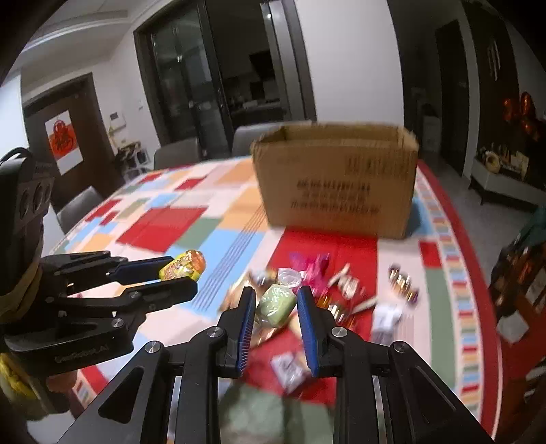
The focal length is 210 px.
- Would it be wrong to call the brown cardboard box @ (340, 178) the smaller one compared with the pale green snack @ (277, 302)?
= yes
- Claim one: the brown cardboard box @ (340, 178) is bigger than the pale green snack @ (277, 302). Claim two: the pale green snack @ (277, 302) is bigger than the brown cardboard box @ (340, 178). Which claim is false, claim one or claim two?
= claim two
